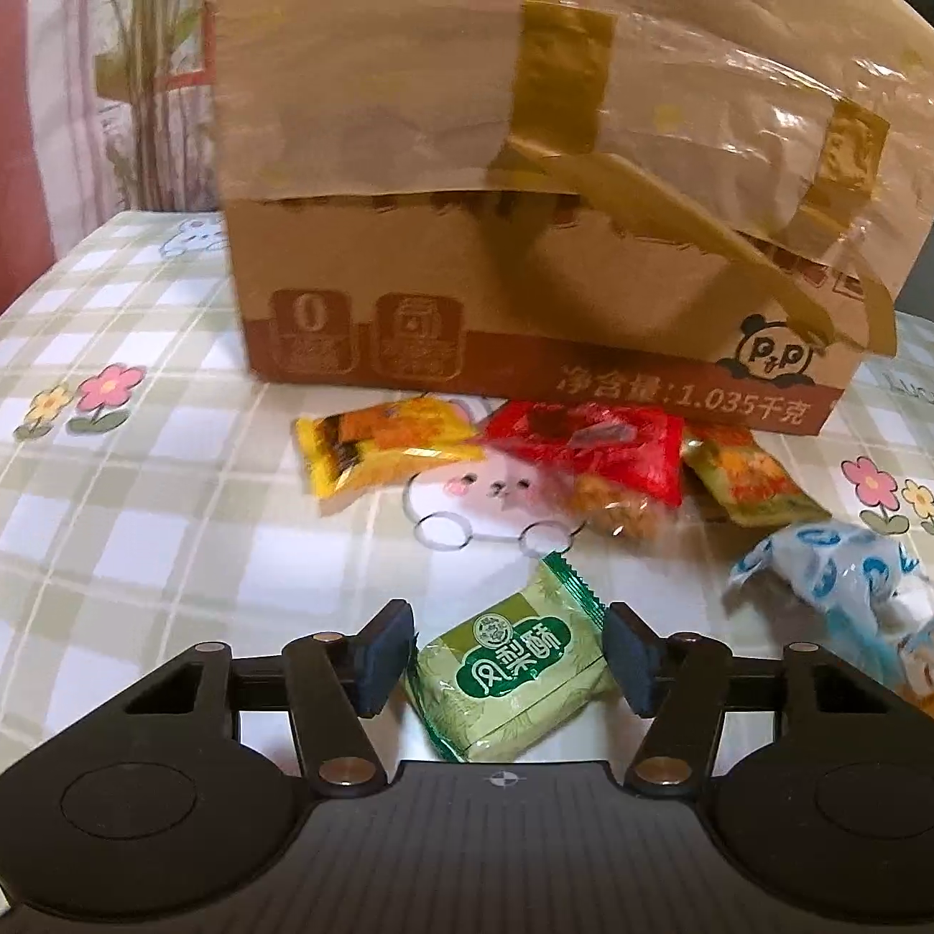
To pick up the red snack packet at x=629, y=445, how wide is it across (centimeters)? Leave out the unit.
3.0
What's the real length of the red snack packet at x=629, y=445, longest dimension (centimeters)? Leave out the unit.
7.8
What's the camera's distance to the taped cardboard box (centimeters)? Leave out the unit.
14.5
